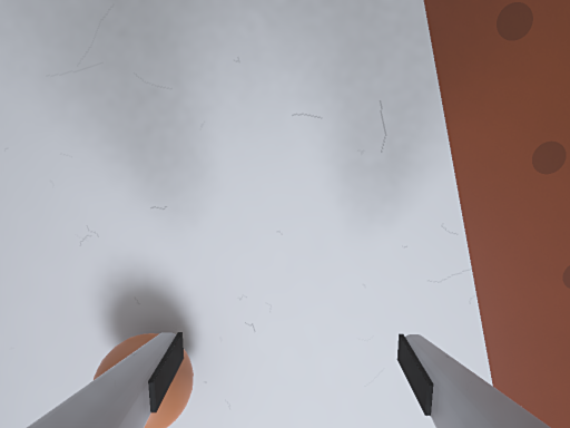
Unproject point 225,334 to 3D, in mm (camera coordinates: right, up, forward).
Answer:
(-28, -56, 166)

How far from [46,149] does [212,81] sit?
0.08 metres

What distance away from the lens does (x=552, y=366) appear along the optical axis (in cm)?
16.1

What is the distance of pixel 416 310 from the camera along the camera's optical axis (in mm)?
158

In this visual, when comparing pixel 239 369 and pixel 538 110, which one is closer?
pixel 538 110

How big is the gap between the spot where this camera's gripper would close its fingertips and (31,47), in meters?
0.15

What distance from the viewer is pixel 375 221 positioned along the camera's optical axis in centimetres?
15.0

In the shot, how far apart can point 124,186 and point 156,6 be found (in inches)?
2.84

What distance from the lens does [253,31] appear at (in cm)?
13.6

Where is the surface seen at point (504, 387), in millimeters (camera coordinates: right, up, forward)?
(102, -80, 165)

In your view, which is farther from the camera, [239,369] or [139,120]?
[239,369]

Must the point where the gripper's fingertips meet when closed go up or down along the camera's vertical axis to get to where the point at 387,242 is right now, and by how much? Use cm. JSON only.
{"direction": "up", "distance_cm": 2.9}

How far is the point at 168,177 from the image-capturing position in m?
0.15

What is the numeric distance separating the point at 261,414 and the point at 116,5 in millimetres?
189

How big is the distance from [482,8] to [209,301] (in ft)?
0.53

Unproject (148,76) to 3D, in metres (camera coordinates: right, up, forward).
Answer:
(-0.054, 0.055, 0.141)

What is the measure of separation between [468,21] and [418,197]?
0.07 meters

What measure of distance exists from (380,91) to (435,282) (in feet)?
0.28

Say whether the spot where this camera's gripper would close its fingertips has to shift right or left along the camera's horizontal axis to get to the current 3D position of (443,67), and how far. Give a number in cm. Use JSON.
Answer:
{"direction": "right", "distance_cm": 5.9}

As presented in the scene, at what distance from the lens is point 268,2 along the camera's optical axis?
0.13 metres

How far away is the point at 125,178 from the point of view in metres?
0.15

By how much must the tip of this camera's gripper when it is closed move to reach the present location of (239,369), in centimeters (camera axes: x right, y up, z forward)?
(-2.3, -3.3, 5.8)

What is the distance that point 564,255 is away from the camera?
0.490 ft

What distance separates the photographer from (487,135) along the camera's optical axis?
0.14 m

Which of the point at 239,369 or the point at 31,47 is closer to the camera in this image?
the point at 31,47
